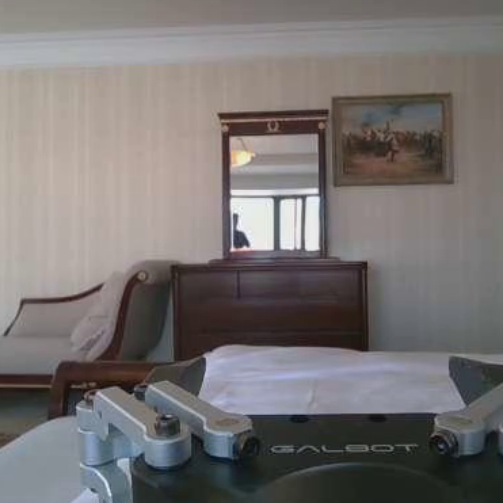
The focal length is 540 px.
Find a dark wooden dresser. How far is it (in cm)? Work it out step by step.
Pixel: (298, 303)
Opposite edges: (174, 310), (365, 306)
Size in pixels = sqrt((365 - 174)^2 + (310 - 306)^2) = 191 px
Physical size: about 111.5 cm
Depth = focal length * physical size / size in pixels = 540 * 111.5 / 191 = 315.2 cm
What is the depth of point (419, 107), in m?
3.561
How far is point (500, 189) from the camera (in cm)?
353.6
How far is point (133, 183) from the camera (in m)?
3.636
